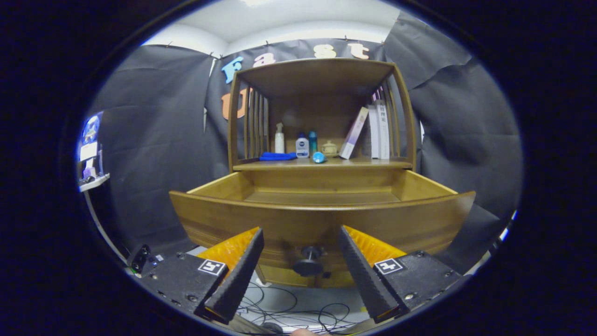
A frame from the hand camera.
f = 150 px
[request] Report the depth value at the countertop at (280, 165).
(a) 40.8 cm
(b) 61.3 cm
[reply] (a)
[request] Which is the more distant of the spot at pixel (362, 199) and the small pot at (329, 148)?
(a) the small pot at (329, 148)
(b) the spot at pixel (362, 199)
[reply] (a)
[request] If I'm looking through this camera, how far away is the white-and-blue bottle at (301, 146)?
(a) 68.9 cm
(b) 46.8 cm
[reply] (a)
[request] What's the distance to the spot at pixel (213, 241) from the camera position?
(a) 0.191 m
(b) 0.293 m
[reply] (a)
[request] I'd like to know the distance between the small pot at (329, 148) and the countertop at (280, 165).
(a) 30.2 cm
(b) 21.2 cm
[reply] (a)
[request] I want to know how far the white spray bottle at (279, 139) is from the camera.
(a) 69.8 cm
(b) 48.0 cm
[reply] (a)
